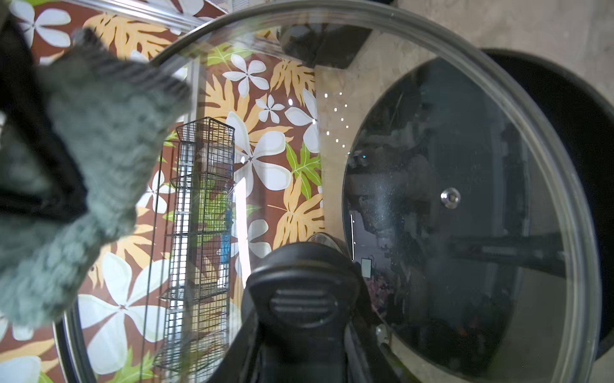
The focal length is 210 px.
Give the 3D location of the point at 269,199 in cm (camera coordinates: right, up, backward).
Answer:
(-10.8, -3.2, -65.1)

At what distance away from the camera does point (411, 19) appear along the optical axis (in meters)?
0.116

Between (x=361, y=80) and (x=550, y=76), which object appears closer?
(x=550, y=76)

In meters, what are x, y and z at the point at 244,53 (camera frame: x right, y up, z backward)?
(-0.202, 0.425, -0.720)

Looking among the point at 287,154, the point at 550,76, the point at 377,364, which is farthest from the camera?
the point at 287,154

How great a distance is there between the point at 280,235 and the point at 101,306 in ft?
1.376

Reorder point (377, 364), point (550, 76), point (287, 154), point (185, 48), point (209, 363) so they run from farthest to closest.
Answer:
point (287, 154)
point (209, 363)
point (550, 76)
point (185, 48)
point (377, 364)

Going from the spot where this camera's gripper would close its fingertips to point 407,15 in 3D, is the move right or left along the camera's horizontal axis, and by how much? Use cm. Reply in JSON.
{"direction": "right", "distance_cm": 5.5}

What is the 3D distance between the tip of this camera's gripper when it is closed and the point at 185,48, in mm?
146

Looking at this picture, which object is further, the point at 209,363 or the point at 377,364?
the point at 209,363

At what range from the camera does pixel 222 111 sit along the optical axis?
0.652m

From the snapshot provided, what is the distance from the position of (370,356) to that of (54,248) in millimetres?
132

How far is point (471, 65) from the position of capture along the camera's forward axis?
12.3 cm

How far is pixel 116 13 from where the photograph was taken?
1.968 feet

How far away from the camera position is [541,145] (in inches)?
4.87

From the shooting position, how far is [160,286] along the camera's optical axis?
506mm

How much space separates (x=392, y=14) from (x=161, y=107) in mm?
123

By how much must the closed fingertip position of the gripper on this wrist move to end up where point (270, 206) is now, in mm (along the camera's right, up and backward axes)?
(-103, -3, -552)

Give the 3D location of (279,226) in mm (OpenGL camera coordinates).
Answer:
(-77, -108, -644)

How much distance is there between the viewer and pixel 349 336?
7.5 centimetres

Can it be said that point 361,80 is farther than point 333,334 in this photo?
Yes

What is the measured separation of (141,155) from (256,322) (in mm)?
72

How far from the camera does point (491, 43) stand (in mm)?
257

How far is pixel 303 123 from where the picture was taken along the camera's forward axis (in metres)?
0.749

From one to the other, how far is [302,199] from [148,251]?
420 mm

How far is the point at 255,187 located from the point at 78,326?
1.681 feet

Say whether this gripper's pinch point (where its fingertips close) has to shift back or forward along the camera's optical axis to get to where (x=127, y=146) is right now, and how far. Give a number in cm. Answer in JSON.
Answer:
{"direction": "back", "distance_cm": 1.9}
